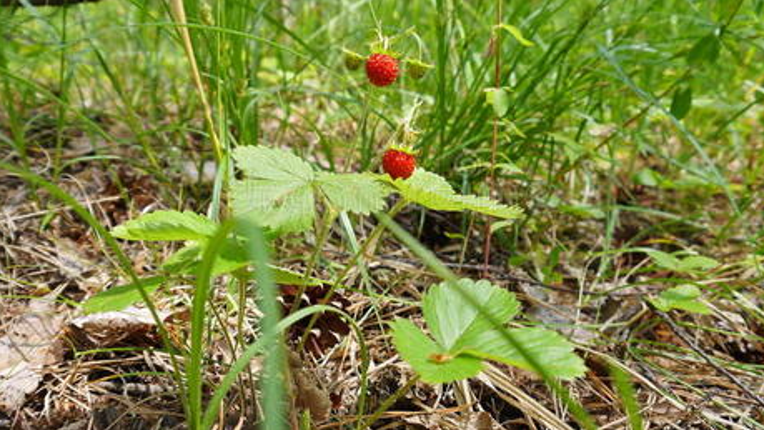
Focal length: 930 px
(1) Report the depth value at the dead leaf near column 115, row 329.
a) 431 millimetres
b) 270 millimetres
Solution: a
(2) Between the dry stick near column 711, row 360 and the green leaf cluster near column 307, row 185, which is further from where the shot was taken?
a) the green leaf cluster
b) the dry stick
Solution: b
(3) For this image, determine the depth of the point at column 436, row 319.
a) 349 millimetres
b) 1247 millimetres
c) 185 millimetres
d) 660 millimetres
Solution: a
(4) Can you tell how far the green foliage near column 476, row 335 is from the camera?
a) 335 millimetres
b) 193 millimetres
Solution: a
(5) For this photo, is the point at column 44, row 330 or the point at column 360, row 192 closer to the camera?
a) the point at column 360, row 192
b) the point at column 44, row 330
Solution: a
(6) What depth does the camera see the wild strawberry plant near column 278, row 212 at?
a) 214 millimetres
b) 331 millimetres
c) 138 millimetres
d) 511 millimetres
Solution: b
(7) Depth comparison between the green serrated leaf near column 446, row 195 and the point at column 25, row 279: which is farther?
a) the point at column 25, row 279
b) the green serrated leaf near column 446, row 195
Solution: a
